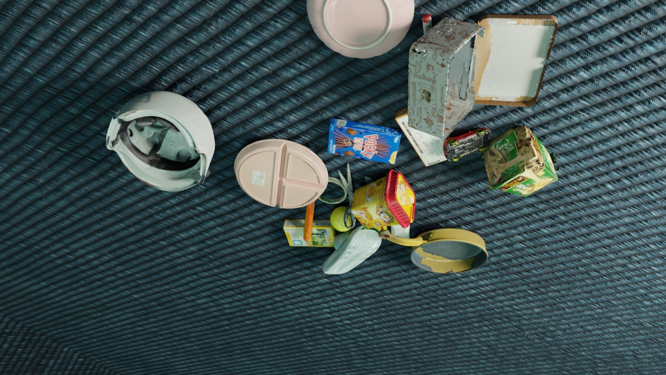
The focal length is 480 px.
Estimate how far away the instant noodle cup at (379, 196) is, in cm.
113.1
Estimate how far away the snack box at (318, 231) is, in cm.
133.3
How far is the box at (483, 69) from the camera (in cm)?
85.7
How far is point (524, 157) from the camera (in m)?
0.935
